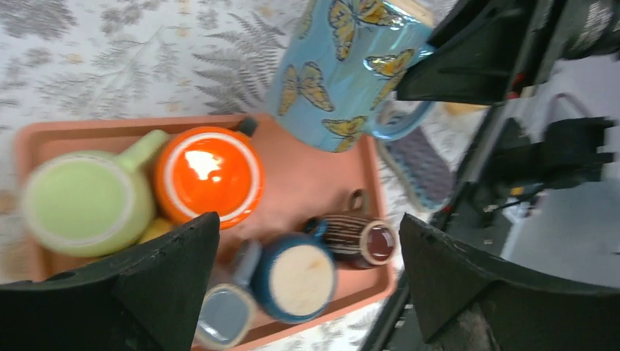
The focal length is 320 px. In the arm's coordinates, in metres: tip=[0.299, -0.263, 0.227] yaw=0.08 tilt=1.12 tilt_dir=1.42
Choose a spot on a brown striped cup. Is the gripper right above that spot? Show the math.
Brown striped cup: at (358, 237)
Going straight down, the gripper lands at: (224, 231)
Offset right in the image ~ 0.104 m
Offset up in the image ~ -0.007 m
Image right, in the arm's axes = (cos(yaw), sin(yaw)) = (cos(0.08), sin(0.08)) = (0.997, 0.080)
Image up, in the arm's axes = (-sin(yaw), cos(yaw)) = (-0.080, 0.997)
Move = offset right * image right + offset up * image up = 0.104 * (0.997, 0.080) + (-0.007) * (-0.080, 0.997) = (0.104, 0.001) m
Goal = tip + move = (0.299, -0.263) + (0.104, 0.001) = (0.403, -0.262) m
Length of the move = sqrt(0.104**2 + 0.001**2) = 0.104 m
Lined up (within 0.02 m)? 0.104 >= 0.02, so no
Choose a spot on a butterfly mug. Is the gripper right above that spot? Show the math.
Butterfly mug: at (358, 42)
Going straight down, the gripper lands at: (224, 231)
Offset right in the image ~ 0.036 m
Offset up in the image ~ 0.107 m
Image right, in the arm's axes = (cos(yaw), sin(yaw)) = (cos(0.08), sin(0.08)) = (0.997, 0.080)
Image up, in the arm's axes = (-sin(yaw), cos(yaw)) = (-0.080, 0.997)
Move = offset right * image right + offset up * image up = 0.036 * (0.997, 0.080) + 0.107 * (-0.080, 0.997) = (0.027, 0.110) m
Goal = tip + move = (0.299, -0.263) + (0.027, 0.110) = (0.326, -0.153) m
Length of the move = sqrt(0.027**2 + 0.110**2) = 0.113 m
Lined up (within 0.02 m)? 0.113 >= 0.02, so no
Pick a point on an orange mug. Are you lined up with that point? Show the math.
Orange mug: at (210, 175)
Going straight down, the gripper lands at: (224, 231)
Offset right in the image ~ -0.032 m
Offset up in the image ~ 0.039 m
Image right, in the arm's axes = (cos(yaw), sin(yaw)) = (cos(0.08), sin(0.08)) = (0.997, 0.080)
Image up, in the arm's axes = (-sin(yaw), cos(yaw)) = (-0.080, 0.997)
Move = offset right * image right + offset up * image up = -0.032 * (0.997, 0.080) + 0.039 * (-0.080, 0.997) = (-0.035, 0.036) m
Goal = tip + move = (0.299, -0.263) + (-0.035, 0.036) = (0.264, -0.227) m
Length of the move = sqrt((-0.035)**2 + 0.036**2) = 0.050 m
Lined up (within 0.02 m)? 0.050 >= 0.02, so no
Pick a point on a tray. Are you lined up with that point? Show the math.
Tray: at (308, 172)
Going straight down, the gripper lands at: (224, 231)
Offset right in the image ~ 0.090 m
Offset up in the image ~ 0.069 m
Image right, in the arm's axes = (cos(yaw), sin(yaw)) = (cos(0.08), sin(0.08)) = (0.997, 0.080)
Image up, in the arm's axes = (-sin(yaw), cos(yaw)) = (-0.080, 0.997)
Move = offset right * image right + offset up * image up = 0.090 * (0.997, 0.080) + 0.069 * (-0.080, 0.997) = (0.084, 0.076) m
Goal = tip + move = (0.299, -0.263) + (0.084, 0.076) = (0.383, -0.187) m
Length of the move = sqrt(0.084**2 + 0.076**2) = 0.113 m
Lined up (within 0.02 m)? 0.113 >= 0.02, so no
